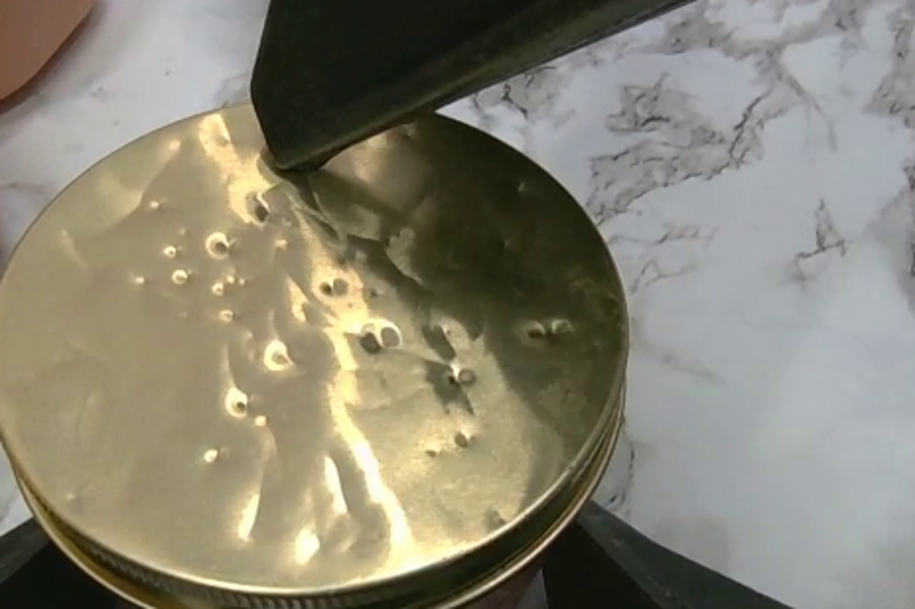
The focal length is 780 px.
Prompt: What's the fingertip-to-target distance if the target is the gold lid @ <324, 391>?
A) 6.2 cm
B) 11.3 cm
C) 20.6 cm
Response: A) 6.2 cm

